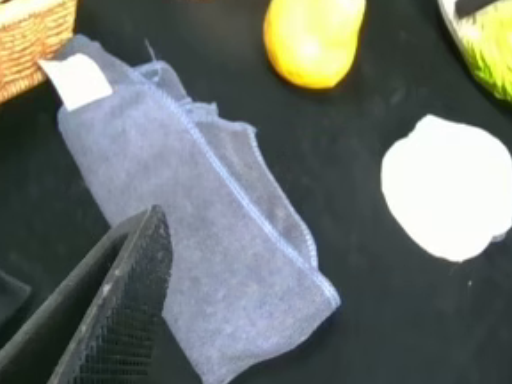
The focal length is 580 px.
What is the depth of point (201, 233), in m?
0.313
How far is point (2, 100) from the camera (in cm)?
31.2
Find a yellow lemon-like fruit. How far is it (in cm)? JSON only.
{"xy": [313, 24], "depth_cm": 38.6}
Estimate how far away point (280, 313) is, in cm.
30.6
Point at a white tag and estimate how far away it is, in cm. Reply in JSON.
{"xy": [80, 80], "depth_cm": 30.9}
